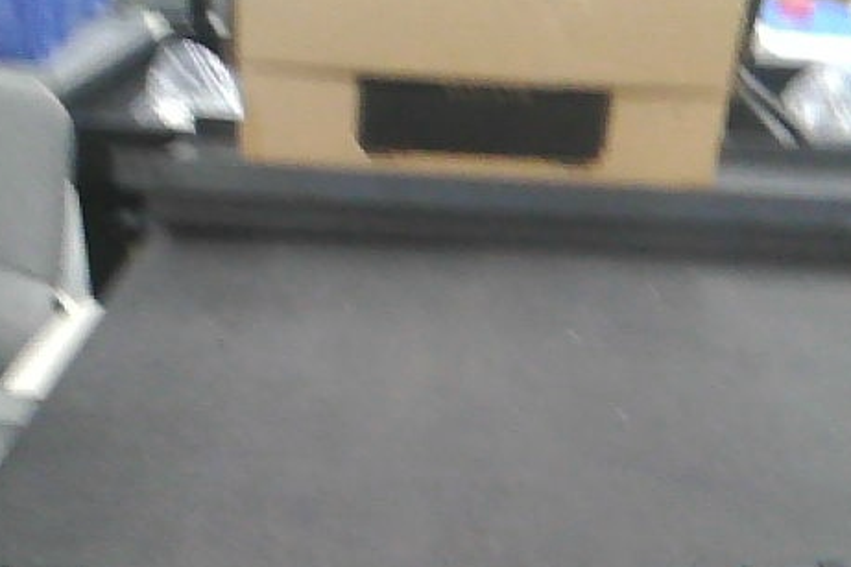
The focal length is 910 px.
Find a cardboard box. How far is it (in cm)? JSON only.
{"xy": [473, 47], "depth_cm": 83.9}
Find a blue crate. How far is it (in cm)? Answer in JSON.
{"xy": [13, 10], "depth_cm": 137.3}
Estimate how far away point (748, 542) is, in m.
0.556
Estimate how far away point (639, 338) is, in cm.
76.4
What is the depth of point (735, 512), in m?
0.580
